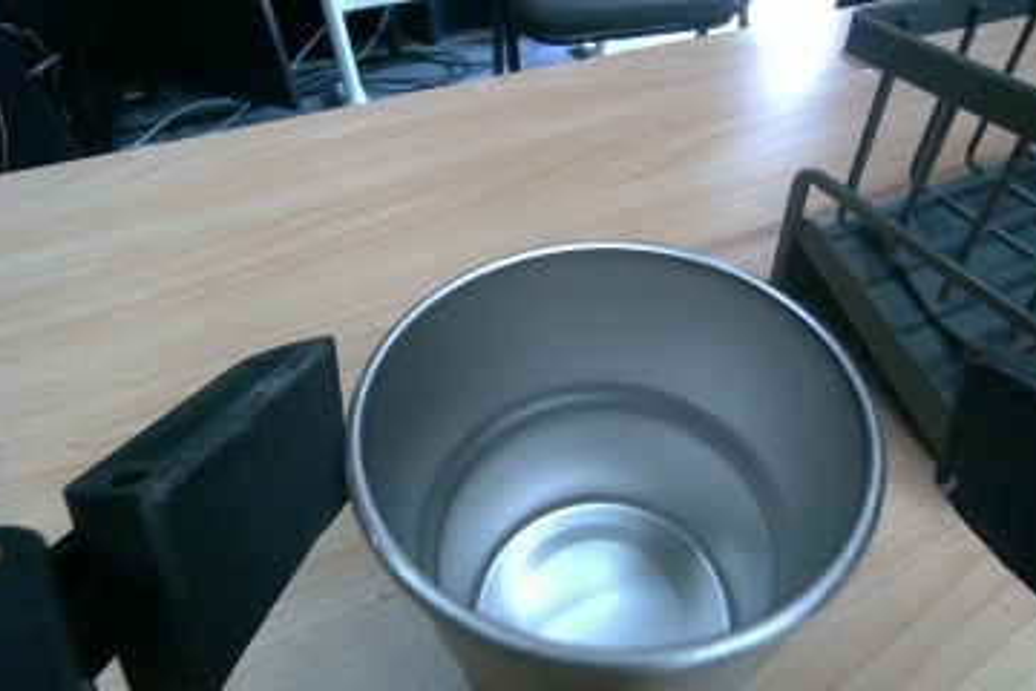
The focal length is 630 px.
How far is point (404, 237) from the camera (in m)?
0.27
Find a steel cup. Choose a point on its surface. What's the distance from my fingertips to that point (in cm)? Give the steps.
Where the fingertips would meet: pixel (637, 387), depth: about 11.4 cm
Steel cup: pixel (617, 464), depth: about 15.6 cm
Ahead = object depth - fingertip depth = 15.6 - 11.4 = 4.2 cm
Right of the fingertips: about -0.1 cm
Down from the fingertips: about 2.2 cm
Straight-line distance = sqrt(ahead^2 + right^2 + down^2) = sqrt(4.2^2 + (-0.1)^2 + 2.2^2) = 4.7 cm
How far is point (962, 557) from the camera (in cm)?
16.4
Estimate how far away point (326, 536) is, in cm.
16.9
